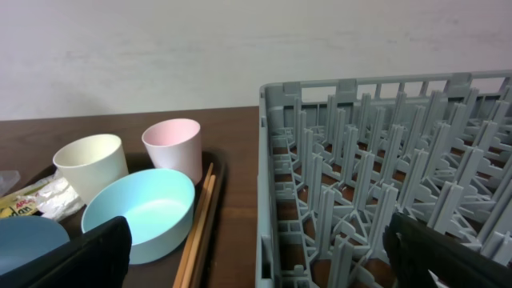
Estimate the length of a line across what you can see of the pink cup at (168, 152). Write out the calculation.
Physical size: about 6.6 cm
Edge pixels: (148, 153), (200, 151)
Size in the image = sqrt((200 - 148)^2 + (153 - 151)^2) = 52 px
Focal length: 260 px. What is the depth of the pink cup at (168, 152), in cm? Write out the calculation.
Depth = focal length * physical size / size in the image = 260 * 6.6 / 52 = 33.0 cm
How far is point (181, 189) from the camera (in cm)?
32.2
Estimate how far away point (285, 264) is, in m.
0.26
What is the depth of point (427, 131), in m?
0.40
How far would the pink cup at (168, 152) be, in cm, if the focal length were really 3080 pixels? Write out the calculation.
Depth = focal length * physical size / size in the image = 3080 * 6.6 / 52 = 390.9 cm
